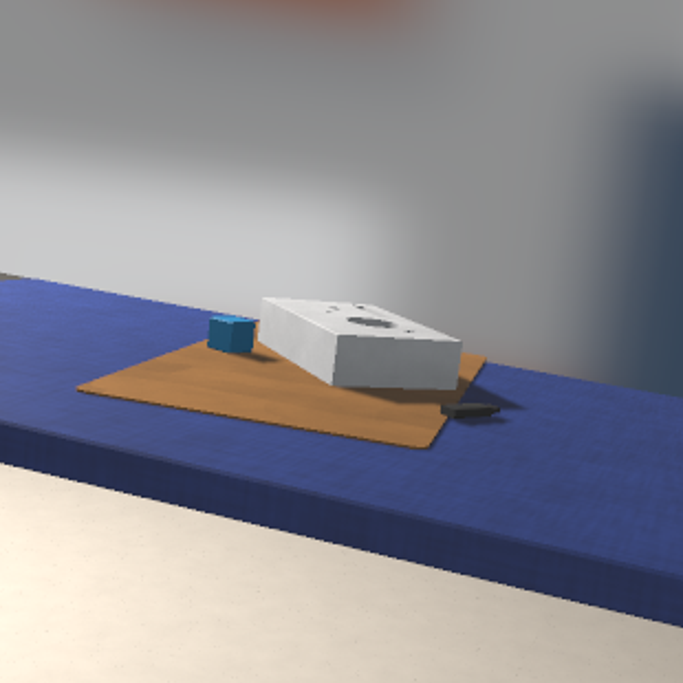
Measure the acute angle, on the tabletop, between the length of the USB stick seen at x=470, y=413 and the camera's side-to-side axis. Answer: 37°
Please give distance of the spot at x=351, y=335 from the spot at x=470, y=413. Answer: 13 cm
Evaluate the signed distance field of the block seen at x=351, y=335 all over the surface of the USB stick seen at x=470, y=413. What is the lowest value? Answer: 8 cm
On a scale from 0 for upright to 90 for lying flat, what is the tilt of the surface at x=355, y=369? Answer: 0°
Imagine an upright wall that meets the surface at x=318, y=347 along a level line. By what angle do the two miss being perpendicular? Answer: 90°
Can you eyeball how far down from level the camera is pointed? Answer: 9°
